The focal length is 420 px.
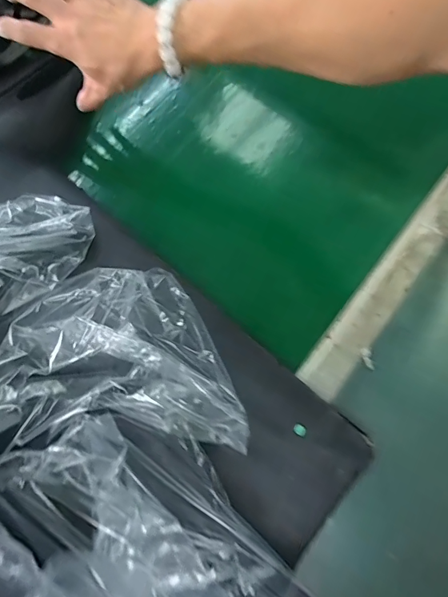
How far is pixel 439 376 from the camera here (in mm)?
457

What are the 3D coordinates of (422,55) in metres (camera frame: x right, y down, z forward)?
(0.114, -0.142, 0.237)

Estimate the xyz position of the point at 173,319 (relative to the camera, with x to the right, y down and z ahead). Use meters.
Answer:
(-0.050, 0.018, 0.400)

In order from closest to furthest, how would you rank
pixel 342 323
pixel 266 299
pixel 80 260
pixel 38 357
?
pixel 38 357
pixel 80 260
pixel 342 323
pixel 266 299

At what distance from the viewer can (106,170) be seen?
628 millimetres

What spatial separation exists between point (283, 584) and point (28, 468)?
0.675 ft

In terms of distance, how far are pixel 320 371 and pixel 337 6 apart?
1.054ft

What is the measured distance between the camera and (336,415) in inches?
16.31

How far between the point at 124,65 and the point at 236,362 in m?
0.282

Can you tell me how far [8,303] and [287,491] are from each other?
0.304 metres

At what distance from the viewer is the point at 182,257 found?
0.820 metres

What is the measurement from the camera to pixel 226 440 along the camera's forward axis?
0.375 meters

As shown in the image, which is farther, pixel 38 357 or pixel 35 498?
pixel 38 357

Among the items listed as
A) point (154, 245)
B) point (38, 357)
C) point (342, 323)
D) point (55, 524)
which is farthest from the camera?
point (154, 245)

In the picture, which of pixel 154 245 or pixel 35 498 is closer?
pixel 35 498

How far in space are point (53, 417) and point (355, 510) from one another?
287 mm

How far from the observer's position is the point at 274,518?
403 mm

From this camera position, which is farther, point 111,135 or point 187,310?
point 111,135

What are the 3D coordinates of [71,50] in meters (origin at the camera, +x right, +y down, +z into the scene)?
(-0.129, -0.210, 0.316)

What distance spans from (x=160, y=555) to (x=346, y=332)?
25.6cm

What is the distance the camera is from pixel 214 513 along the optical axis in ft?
1.129

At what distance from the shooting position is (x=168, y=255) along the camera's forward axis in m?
0.800

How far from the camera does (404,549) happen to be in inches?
16.86
